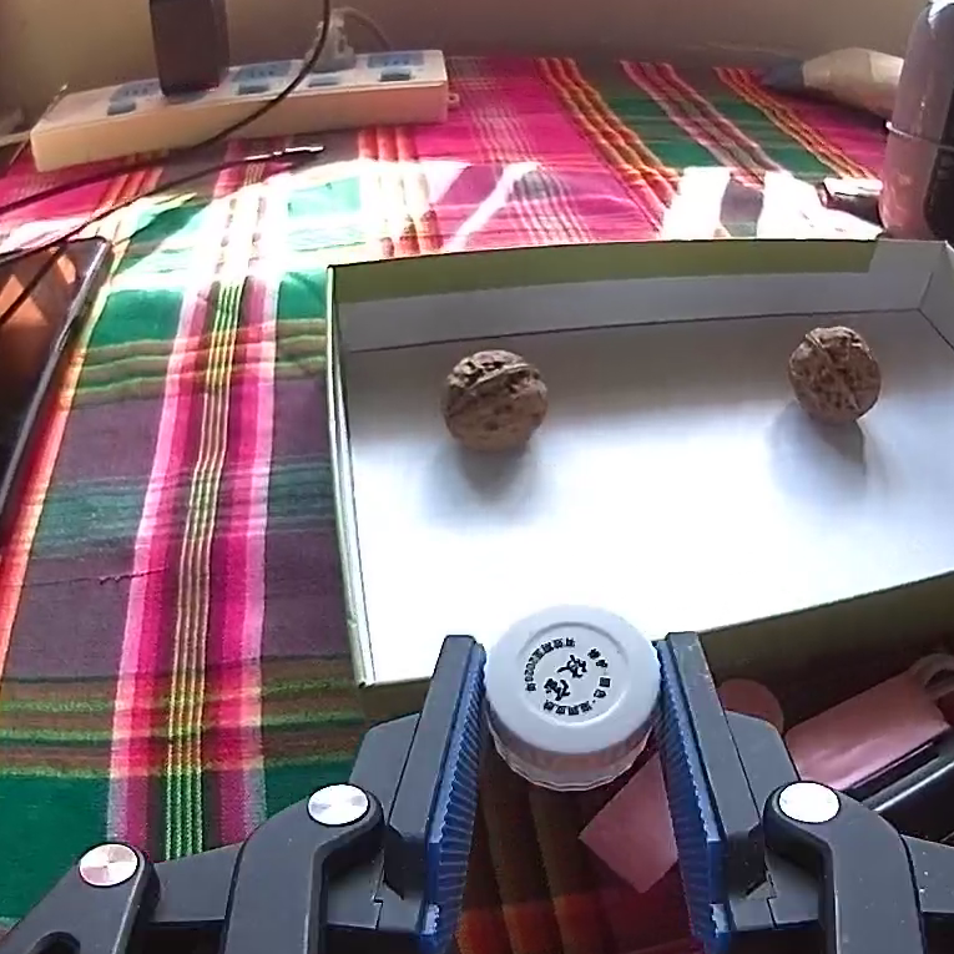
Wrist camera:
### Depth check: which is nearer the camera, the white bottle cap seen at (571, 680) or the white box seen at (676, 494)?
Looks like the white bottle cap.

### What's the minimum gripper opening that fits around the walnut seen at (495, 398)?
I'd say 2.9 centimetres.

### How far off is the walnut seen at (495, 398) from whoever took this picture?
That's 21.0 centimetres.

